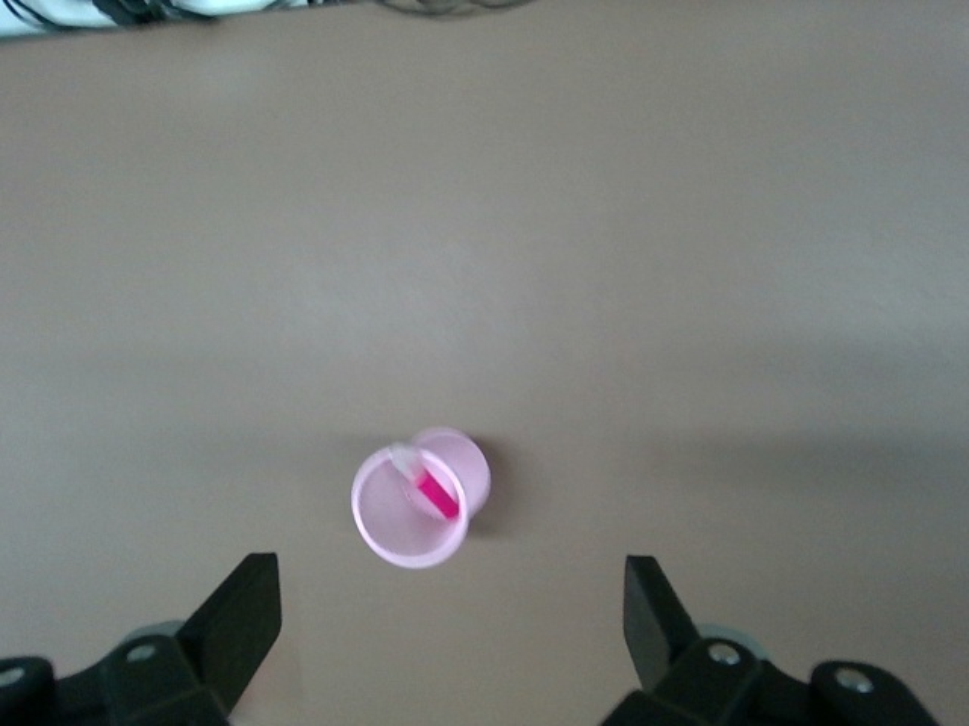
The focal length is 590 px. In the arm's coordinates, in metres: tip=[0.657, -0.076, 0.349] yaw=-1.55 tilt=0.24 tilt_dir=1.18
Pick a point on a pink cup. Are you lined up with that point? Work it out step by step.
Pink cup: pixel (398, 521)
Where the gripper would land: (566, 441)
Offset right in the image ≈ -0.138 m
Offset up in the image ≈ -0.062 m
Image right, in the arm's axes = (cos(yaw), sin(yaw)) = (cos(-1.55), sin(-1.55)) = (0.021, -1.000)
Image up, in the arm's axes = (-sin(yaw), cos(yaw)) = (1.000, 0.021)
Move = offset right · image right + offset up · image up = -0.138 · (0.021, -1.000) + (-0.062) · (1.000, 0.021) = (-0.065, 0.137) m
Goal = tip + move = (0.657, -0.076) + (-0.065, 0.137) = (0.592, 0.061) m
Distance to move = √((-0.065)² + 0.137²) = 0.152 m
Lined up (within 0.02 m)? 0.152 ≥ 0.02, so no
